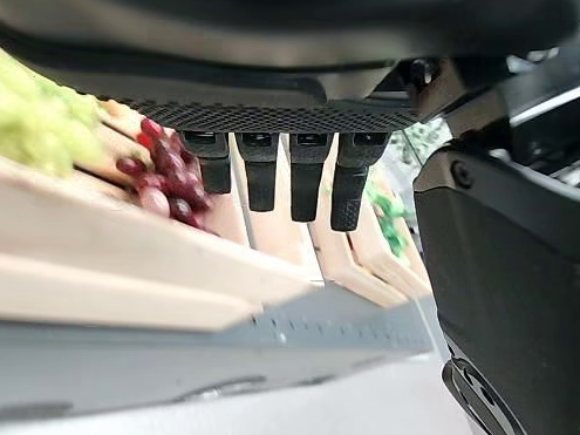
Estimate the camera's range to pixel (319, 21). Estimated at 53mm.
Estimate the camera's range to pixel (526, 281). Estimated at 68mm.
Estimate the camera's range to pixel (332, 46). Estimated at 56mm.
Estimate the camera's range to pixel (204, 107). Estimated at 77mm.
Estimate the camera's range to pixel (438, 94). Estimated at 67mm.
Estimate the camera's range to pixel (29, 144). Estimated at 222mm.
